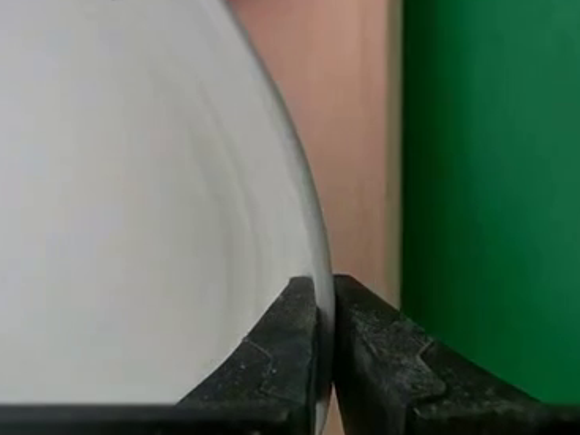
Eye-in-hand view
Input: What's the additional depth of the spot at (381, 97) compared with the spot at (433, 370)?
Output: 3.5 inches
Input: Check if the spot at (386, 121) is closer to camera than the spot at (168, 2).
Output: no
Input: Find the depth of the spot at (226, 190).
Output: 4.8 inches
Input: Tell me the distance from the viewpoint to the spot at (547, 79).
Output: 6.8 inches
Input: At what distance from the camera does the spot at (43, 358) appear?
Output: 6.6 inches
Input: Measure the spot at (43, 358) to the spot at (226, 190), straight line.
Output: 3.8 inches
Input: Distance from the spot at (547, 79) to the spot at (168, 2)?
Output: 5.1 inches
